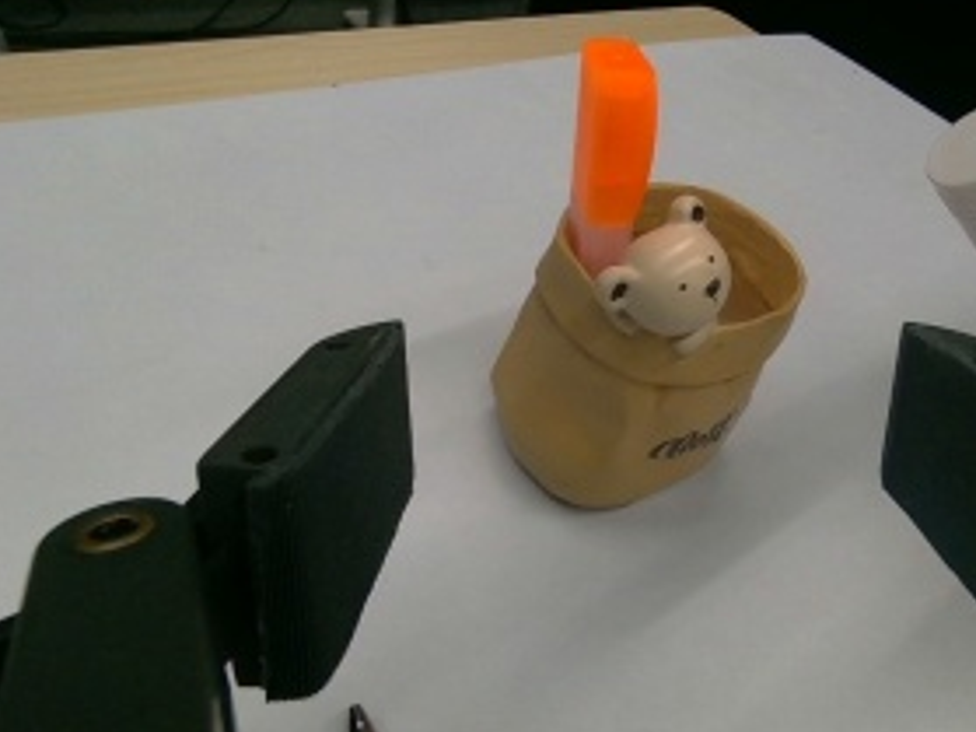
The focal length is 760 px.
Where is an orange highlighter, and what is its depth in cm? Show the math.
Position in the image: (610, 166)
Edge pixels: (576, 154), (653, 161)
Apparent span = sqrt((653 - 576)^2 + (161 - 154)^2) = 77 px
True span: about 1.9 cm
Distance from the camera = focal length * true span / apparent span = 760 * 1.9 / 77 = 18.8 cm
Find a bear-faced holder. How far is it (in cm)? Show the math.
Position in the image: (620, 401)
Edge pixels: (530, 292), (746, 400)
Apparent span = sqrt((746 - 530)^2 + (400 - 292)^2) = 241 px
True span: about 7.2 cm
Distance from the camera = focal length * true span / apparent span = 760 * 7.2 / 241 = 22.7 cm
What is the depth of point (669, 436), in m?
0.221
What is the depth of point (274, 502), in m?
0.069
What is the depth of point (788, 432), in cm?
28.9
